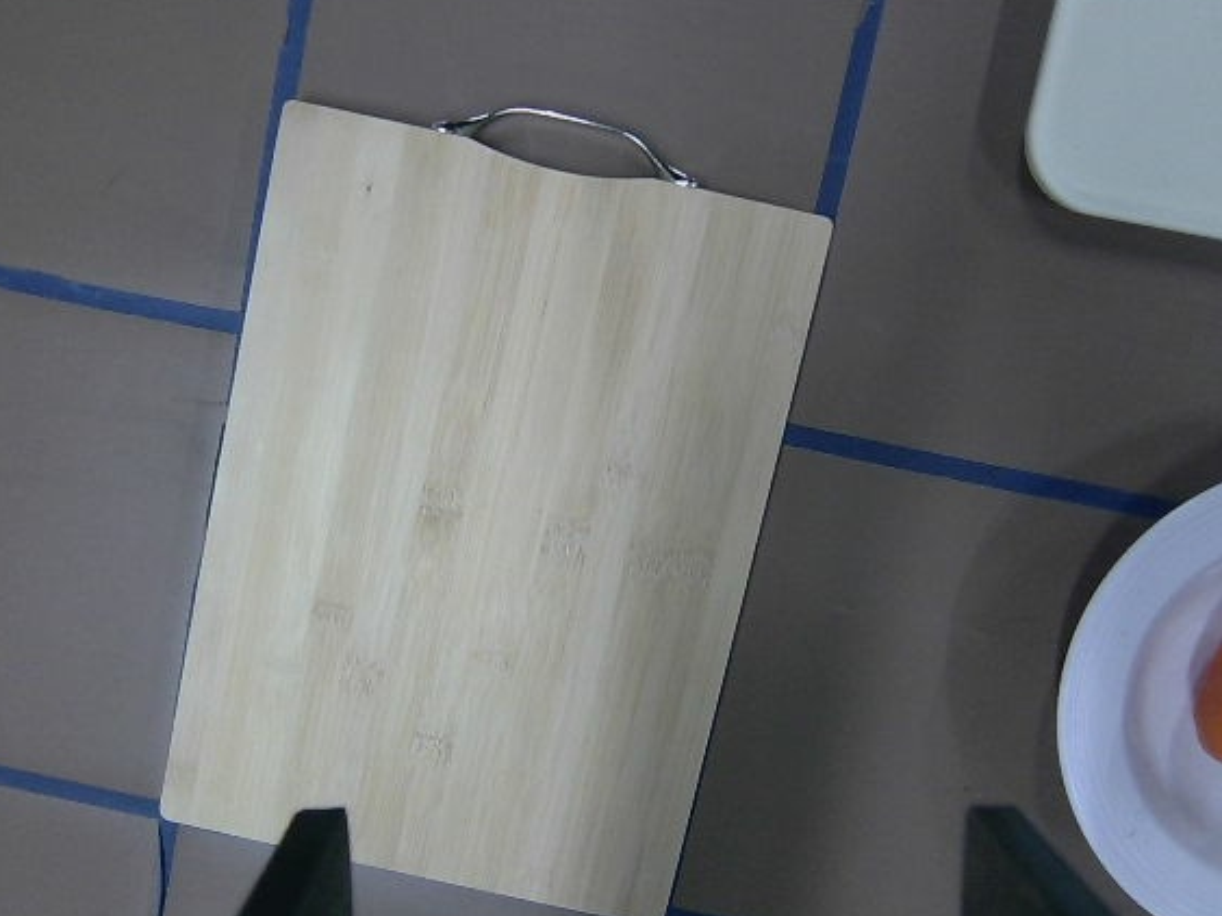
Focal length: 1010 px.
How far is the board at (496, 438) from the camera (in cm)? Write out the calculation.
Physical size: about 32.5 cm
Edges: (401, 871), (556, 172)
Apparent size = sqrt((556 - 401)^2 + (871 - 172)^2) = 716 px
Depth = focal length * physical size / apparent size = 1010 * 32.5 / 716 = 45.8 cm
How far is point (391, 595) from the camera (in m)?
0.46
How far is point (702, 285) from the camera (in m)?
0.44
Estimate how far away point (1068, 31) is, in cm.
42.6
